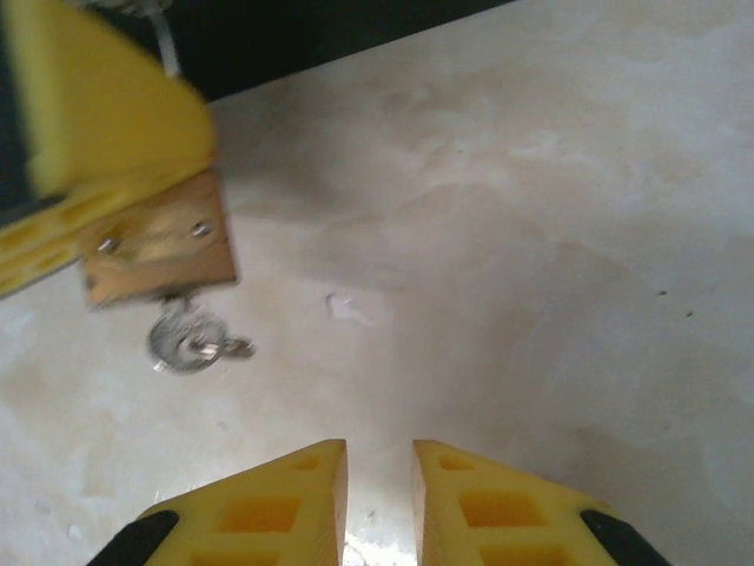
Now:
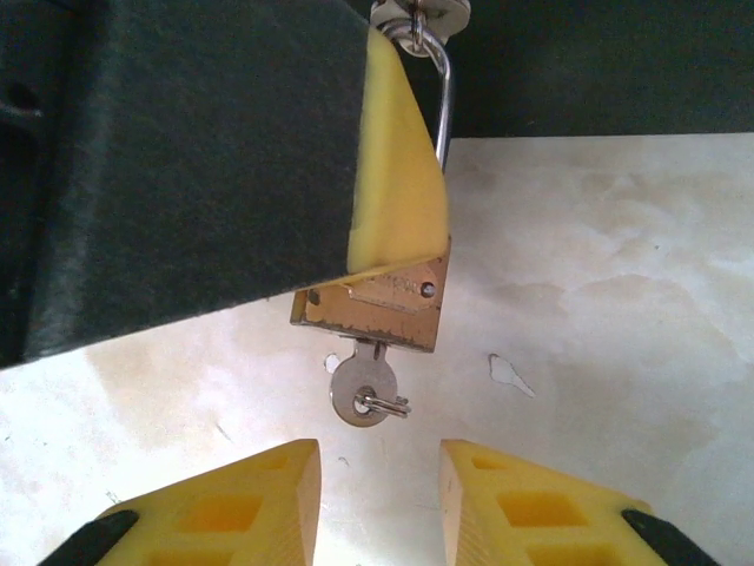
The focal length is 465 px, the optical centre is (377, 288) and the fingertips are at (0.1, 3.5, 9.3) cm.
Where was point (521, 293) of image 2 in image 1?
[344, 230]
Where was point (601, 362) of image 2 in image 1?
[426, 277]
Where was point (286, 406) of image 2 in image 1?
[165, 387]
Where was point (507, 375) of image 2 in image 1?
[344, 311]
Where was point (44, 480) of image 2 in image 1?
out of view
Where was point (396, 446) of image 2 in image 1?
[263, 401]
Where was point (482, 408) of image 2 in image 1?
[328, 348]
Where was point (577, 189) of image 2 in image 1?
[379, 113]
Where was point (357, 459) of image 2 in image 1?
[234, 420]
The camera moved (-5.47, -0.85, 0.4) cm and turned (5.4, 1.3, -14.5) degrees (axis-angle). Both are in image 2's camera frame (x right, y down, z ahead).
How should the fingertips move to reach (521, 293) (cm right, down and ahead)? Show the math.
Same point in image 1: (344, 230)
Lens distortion: small
Without the rotation = (344, 230) rotated by (-5.4, -1.3, 14.5) degrees = (344, 266)
Shift in x = 344 - 521 = -177 px
Pixels from centre = 344 - 377 = -33 px
Depth = (focal length · move right - pixels from centre · move ahead) / shift = (465 · (-5.47) - (-33) · 0.4) / (-177) = (-2543.55 - (-13.2)) / (-177) = -2530.35 / (-177) = 14.3 cm
Right of the camera = (x - centre x) · depth / focal length = (521 - 377) · 14.3 / 465 = 4.4 cm
Down from the camera = (y - centre y) · depth / focal length = (293 - 288) · 14.3 / 465 = 0.2 cm
Offset = (right, down, depth) - fingertips = (4.4, 0.2, 14.3) - (0.1, 3.5, 9.3) = (4.3, -3.3, 5.0) cm
Between the fingers? no
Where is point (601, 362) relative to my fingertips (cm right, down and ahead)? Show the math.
Same point in image 1: (426, 277)
Lens distortion: small
Without the rotation = (426, 277) rotated by (-5.4, -1.3, 14.5) degrees = (411, 332)
Shift in x = 411 - 601 = -190 px
Pixels from centre = 411 - 377 = 34 px
Depth = (focal length · move right - pixels from centre · move ahead) / shift = (465 · (-5.47) - 34 · 0.4) / (-190) = (-2543.55 - 13.6) / (-190) = -2557.15 / (-190) = 13.5 cm
Right of the camera = (x - centre x) · depth / focal length = (601 - 377) · 13.5 / 465 = 6.5 cm
Down from the camera = (y - centre y) · depth / focal length = (362 - 288) · 13.5 / 465 = 2.1 cm
Offset = (right, down, depth) - fingertips = (6.5, 2.1, 13.5) - (0.1, 3.5, 9.3) = (6.4, -1.4, 4.2) cm
Between the fingers? no
